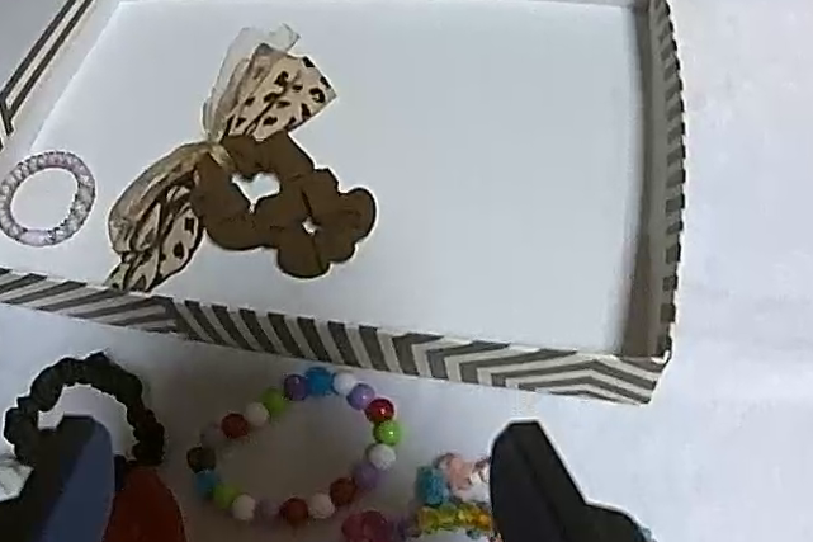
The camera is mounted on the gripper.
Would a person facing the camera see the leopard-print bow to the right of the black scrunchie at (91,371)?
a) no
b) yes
a) no
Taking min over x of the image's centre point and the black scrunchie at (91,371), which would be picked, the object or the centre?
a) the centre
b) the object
b) the object
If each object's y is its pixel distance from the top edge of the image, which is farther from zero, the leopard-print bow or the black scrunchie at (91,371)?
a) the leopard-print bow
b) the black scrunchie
b) the black scrunchie
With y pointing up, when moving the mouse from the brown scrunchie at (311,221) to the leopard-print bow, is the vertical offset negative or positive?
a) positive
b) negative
a) positive
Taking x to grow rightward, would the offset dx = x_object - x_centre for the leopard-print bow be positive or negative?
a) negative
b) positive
a) negative
